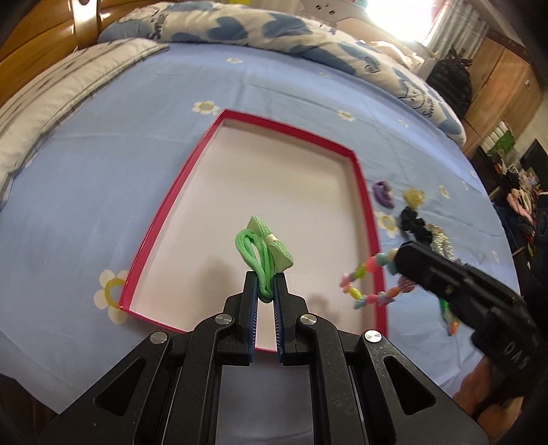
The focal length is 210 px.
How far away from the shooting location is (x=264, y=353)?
0.144m

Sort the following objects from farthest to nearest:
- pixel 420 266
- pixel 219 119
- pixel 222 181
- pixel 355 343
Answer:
pixel 219 119 > pixel 222 181 > pixel 420 266 > pixel 355 343

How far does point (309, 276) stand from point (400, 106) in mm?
933

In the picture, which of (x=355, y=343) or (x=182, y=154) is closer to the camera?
(x=355, y=343)

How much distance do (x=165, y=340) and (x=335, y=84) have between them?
75.1 centimetres

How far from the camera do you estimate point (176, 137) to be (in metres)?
0.253

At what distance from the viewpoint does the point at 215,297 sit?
0.161 meters

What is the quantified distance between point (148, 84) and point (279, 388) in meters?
0.528

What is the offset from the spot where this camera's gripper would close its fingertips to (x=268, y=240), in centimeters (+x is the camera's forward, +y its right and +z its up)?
(0.1, 0.3, 2.5)

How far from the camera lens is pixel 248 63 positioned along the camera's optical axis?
47.0 cm

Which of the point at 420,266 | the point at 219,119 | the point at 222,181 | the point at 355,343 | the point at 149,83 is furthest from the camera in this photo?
the point at 149,83

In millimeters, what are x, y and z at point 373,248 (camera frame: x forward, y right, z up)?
(223, 127, -27)

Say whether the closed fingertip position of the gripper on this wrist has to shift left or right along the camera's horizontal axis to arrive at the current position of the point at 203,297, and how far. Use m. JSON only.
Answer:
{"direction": "left", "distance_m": 0.049}

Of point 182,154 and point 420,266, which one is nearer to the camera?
point 420,266

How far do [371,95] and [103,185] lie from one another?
0.855 m

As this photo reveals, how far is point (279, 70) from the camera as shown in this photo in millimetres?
490

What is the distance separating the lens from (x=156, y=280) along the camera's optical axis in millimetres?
154

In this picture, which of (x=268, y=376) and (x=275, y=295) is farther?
(x=268, y=376)

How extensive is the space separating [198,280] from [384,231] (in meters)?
0.242

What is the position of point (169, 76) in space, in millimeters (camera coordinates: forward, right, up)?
(350, -212, 331)

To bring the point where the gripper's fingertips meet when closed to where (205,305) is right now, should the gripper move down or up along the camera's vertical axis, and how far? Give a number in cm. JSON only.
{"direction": "down", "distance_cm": 2.8}

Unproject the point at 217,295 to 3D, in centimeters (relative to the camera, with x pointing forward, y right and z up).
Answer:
(16.2, -3.8, -5.7)

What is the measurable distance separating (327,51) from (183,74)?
584 millimetres

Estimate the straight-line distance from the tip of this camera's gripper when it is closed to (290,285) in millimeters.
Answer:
61

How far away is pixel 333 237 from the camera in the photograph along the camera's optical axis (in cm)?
22.7

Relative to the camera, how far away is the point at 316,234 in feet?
0.734

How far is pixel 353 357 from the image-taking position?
0.063 metres
